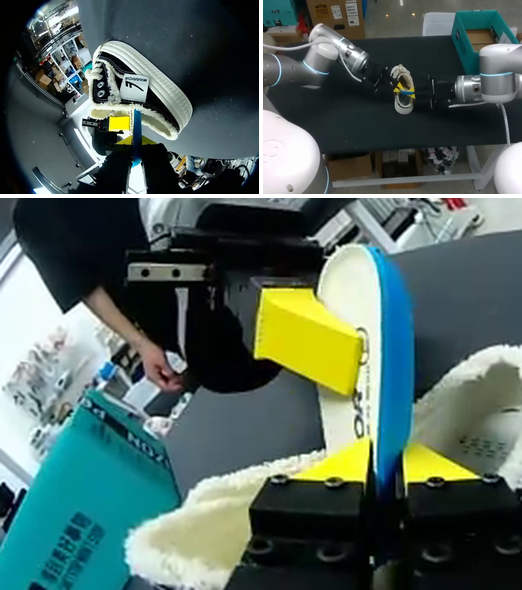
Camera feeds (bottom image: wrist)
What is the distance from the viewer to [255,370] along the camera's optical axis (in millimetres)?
238

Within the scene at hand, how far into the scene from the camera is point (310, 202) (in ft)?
3.90

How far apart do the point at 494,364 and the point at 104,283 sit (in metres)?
0.97

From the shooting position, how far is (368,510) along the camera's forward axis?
0.09m

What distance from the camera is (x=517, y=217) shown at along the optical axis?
1.42 m

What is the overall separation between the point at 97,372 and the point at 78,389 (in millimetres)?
308

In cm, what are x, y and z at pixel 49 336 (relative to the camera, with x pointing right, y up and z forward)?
(-238.7, 45.3, 396.8)

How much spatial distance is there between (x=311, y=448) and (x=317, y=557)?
0.22m

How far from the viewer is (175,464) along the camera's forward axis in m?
0.53

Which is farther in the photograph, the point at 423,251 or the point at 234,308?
the point at 423,251

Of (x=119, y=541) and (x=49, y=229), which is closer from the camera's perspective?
(x=119, y=541)

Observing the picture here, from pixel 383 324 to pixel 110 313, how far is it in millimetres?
970

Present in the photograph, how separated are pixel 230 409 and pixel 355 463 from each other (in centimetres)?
38.4

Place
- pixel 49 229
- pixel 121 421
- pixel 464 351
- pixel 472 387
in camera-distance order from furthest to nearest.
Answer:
pixel 49 229 → pixel 121 421 → pixel 464 351 → pixel 472 387

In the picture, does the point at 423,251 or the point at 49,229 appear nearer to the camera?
the point at 423,251

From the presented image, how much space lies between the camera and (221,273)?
0.19m

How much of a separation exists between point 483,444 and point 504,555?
0.294ft

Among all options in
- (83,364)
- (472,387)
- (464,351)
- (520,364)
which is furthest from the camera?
(83,364)

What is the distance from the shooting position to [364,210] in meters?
1.36

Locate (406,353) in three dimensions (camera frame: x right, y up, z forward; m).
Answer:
(0.042, 0.011, 0.110)

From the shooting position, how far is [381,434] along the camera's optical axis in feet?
0.34

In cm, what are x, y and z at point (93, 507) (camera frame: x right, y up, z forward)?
(-19.0, -13.1, 40.1)

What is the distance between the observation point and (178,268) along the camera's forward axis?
18.0 cm
